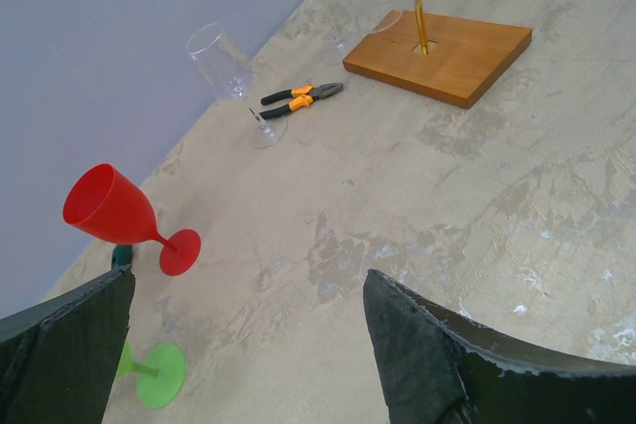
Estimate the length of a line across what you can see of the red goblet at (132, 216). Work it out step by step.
Real size ≈ 18.3 cm
Edge pixels: (73, 186), (199, 250)
Size in the image = √((199 − 73)² + (250 − 186)²) = 141 px
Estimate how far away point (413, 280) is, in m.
0.380
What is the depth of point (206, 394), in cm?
42.1
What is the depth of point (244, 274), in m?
0.483
